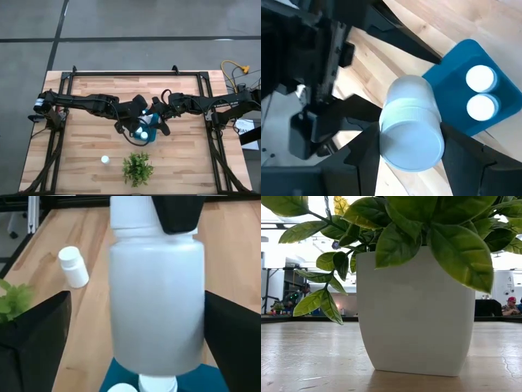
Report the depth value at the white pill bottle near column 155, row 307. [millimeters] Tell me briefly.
Roughly 81 mm from the viewpoint.
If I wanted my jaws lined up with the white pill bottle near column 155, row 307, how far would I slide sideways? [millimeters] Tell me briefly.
3 mm right, approximately.
